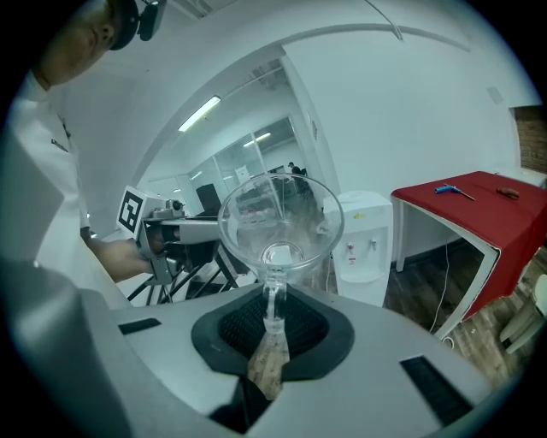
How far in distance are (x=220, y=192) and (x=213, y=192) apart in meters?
2.245

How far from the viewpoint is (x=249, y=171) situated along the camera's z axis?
9.854 ft

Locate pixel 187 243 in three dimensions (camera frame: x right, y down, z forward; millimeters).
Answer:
(-121, 33, 158)

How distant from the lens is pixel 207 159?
3001 millimetres

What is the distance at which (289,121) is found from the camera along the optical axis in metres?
2.337

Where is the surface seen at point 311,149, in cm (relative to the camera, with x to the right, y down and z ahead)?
(75.0, -143.2, 239.0)

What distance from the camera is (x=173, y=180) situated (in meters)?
3.036

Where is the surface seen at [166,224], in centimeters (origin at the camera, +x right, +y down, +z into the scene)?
(-15.5, 0.7, 15.3)

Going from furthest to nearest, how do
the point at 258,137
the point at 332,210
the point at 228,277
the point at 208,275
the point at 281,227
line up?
the point at 258,137 → the point at 208,275 → the point at 228,277 → the point at 281,227 → the point at 332,210

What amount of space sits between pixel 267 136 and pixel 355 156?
2577 millimetres

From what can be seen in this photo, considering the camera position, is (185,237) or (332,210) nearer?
(332,210)

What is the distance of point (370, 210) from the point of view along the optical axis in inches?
17.74

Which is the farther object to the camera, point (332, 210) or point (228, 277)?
point (228, 277)

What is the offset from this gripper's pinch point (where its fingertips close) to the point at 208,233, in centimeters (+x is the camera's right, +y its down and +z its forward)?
(-8.6, -3.3, 6.1)

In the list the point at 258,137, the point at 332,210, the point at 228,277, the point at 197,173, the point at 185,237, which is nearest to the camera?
the point at 332,210

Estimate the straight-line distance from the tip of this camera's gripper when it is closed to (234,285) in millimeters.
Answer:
1431

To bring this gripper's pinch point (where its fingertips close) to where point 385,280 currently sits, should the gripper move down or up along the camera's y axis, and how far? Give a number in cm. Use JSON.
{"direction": "down", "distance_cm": 27.5}

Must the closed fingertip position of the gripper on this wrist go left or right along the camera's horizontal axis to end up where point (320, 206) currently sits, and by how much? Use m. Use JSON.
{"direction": "right", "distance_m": 0.049}

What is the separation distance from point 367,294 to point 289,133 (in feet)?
10.265

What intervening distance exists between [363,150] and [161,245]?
1.085 metres

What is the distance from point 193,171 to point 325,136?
3.774 meters

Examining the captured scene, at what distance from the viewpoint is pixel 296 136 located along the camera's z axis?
93.33 inches

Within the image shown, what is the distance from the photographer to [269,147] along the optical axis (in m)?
2.877

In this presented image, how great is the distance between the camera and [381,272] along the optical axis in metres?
0.542

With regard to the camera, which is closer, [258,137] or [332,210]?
[332,210]

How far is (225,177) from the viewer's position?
319.8 centimetres

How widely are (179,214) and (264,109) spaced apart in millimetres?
3140
